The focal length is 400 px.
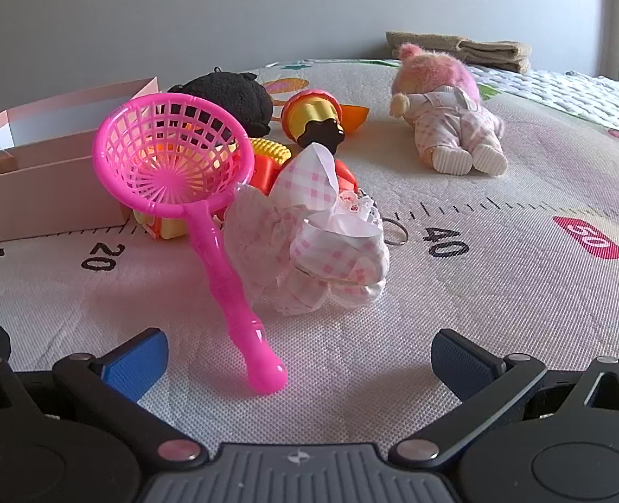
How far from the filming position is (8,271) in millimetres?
202

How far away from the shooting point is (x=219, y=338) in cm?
16.3

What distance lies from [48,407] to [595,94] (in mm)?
1274

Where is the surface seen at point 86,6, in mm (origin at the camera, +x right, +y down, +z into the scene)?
(-632, -690, 843)

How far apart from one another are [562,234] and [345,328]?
0.509 ft

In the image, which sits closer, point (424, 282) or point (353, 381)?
point (353, 381)

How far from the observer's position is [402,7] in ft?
3.402

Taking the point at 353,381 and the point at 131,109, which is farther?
the point at 131,109

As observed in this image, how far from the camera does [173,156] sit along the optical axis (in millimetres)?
207

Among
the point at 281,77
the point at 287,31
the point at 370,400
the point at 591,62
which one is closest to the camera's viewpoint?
the point at 370,400

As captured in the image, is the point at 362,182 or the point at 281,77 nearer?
the point at 362,182

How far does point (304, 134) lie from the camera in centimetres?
31.1

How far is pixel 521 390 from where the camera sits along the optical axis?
0.071 metres

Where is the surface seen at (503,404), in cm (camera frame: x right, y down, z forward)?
(3.8, 3.0, 6.7)

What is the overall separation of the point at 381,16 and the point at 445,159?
994mm

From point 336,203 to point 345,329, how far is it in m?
0.053

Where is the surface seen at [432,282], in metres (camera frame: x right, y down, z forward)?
(0.059, 0.015, 0.187)

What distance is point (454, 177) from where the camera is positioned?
0.951 ft

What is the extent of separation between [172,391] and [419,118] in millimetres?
286

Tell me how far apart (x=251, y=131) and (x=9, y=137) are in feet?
0.965

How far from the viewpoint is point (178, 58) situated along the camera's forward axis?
99.8 centimetres

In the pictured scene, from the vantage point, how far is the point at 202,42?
3.243 ft

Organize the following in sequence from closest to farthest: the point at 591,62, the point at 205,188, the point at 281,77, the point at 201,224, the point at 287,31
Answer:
1. the point at 201,224
2. the point at 205,188
3. the point at 281,77
4. the point at 287,31
5. the point at 591,62
